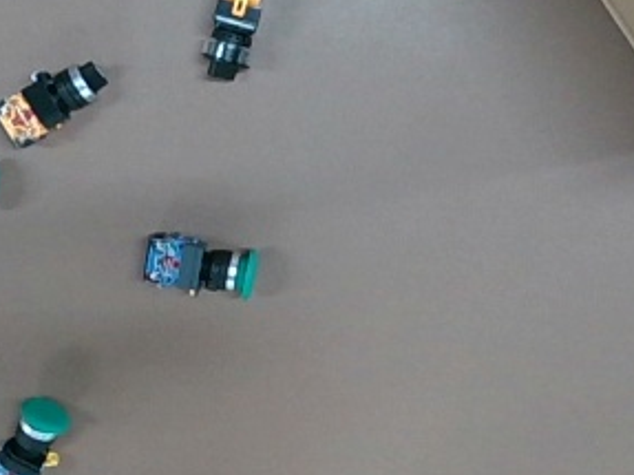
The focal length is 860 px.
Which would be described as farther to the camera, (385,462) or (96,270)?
(385,462)

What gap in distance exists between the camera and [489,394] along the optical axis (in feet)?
2.19

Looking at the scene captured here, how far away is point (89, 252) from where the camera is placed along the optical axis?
0.63m

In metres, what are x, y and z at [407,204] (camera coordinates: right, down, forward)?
(0.066, -0.025, 0.635)

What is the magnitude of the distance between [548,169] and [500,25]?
11.1cm

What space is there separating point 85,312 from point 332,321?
0.19 metres

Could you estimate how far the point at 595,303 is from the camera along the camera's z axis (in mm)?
658

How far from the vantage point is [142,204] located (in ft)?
2.05

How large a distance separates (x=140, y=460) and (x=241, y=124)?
0.895 ft

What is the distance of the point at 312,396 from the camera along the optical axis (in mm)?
660

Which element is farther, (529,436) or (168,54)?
(529,436)

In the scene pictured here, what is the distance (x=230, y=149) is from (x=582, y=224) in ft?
0.87

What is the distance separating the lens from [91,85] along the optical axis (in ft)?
1.92

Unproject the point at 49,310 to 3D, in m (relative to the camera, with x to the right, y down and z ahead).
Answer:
(-0.201, 0.055, 0.635)

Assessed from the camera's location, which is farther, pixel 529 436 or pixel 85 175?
pixel 529 436

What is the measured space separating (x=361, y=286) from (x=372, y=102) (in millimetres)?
136

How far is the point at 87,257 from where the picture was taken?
629 mm

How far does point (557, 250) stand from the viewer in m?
0.65

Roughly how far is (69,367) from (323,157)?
0.25 metres

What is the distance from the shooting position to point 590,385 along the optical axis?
2.201ft

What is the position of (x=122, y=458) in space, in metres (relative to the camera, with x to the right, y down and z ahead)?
(-0.152, 0.172, 0.662)
